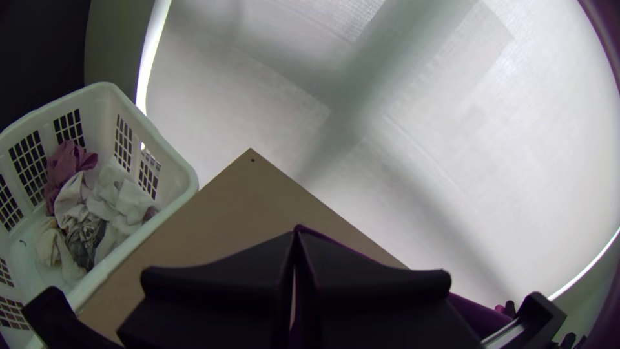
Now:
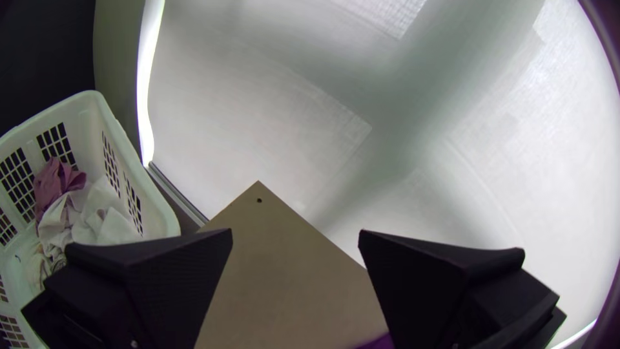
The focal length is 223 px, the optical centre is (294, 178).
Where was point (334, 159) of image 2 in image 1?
[304, 132]
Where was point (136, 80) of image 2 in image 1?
[139, 76]
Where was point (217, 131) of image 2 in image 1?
[214, 117]
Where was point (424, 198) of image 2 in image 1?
[371, 158]
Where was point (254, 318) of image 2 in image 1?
[255, 238]
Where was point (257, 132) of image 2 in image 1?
[247, 116]
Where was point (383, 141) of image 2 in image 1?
[338, 118]
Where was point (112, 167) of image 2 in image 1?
[125, 146]
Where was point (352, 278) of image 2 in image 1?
[322, 218]
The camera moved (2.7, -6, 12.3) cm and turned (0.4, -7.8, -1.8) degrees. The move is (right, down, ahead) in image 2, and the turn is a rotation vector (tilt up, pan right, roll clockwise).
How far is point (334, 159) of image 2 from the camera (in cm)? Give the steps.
Same point in image 1: (304, 132)
Lens distortion: small
With the camera's turn undone = (304, 132) rotated by (-0.4, 7.8, 1.8) degrees = (336, 134)
Shift in y = 134 − 159 = -25 px
Pixels from centre = 134 − 178 = -44 px
Depth = (focal length × move down − pixels from centre × move ahead) / shift = (223 × (-6) − (-44) × 12.3) / (-25) = (-1338 − (-541.2)) / (-25) = -796.8 / (-25) = 31.9 cm
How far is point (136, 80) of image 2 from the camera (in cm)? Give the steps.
Same point in image 1: (139, 76)
Lens distortion: too large to triangulate
Estimated depth ≈ 41.8 cm
